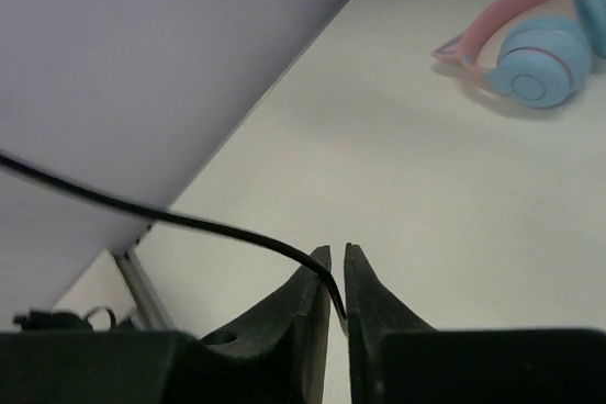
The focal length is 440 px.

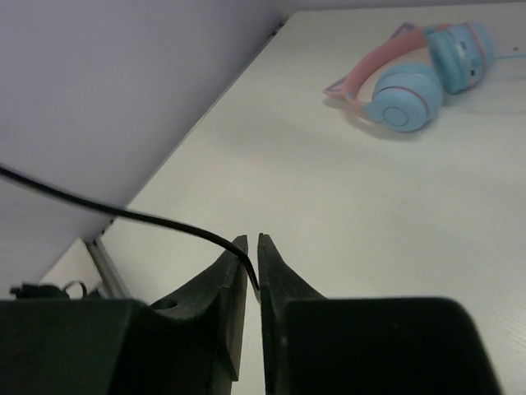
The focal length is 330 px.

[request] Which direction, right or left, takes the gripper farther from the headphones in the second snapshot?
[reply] Left.
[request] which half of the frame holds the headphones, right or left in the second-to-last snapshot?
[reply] Right.
